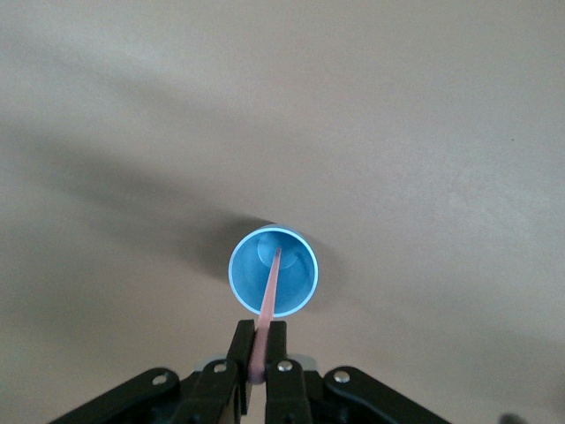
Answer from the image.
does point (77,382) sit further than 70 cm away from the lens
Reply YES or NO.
NO
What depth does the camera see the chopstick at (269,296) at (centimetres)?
Its depth is about 18.9 cm.
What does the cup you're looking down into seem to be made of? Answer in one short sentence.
It seems to be made of plastic.
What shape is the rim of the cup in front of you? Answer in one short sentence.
The rim of the cup is round.
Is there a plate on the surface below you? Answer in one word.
No
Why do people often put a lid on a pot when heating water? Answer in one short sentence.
A lid keeps the heat in, so the water boils sooner.
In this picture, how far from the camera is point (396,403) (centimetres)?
Close to 9.6 cm.
